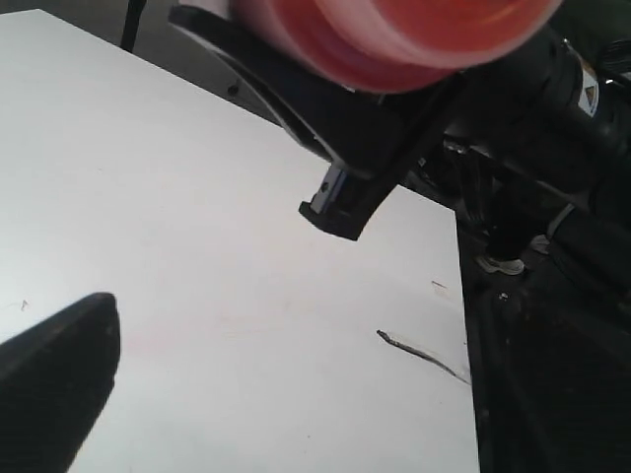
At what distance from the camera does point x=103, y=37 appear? 256.9 cm.
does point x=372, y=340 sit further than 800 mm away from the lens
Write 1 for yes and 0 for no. 0
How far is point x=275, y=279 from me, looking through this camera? 44.3 cm.
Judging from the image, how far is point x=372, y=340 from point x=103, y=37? 264.3 cm.
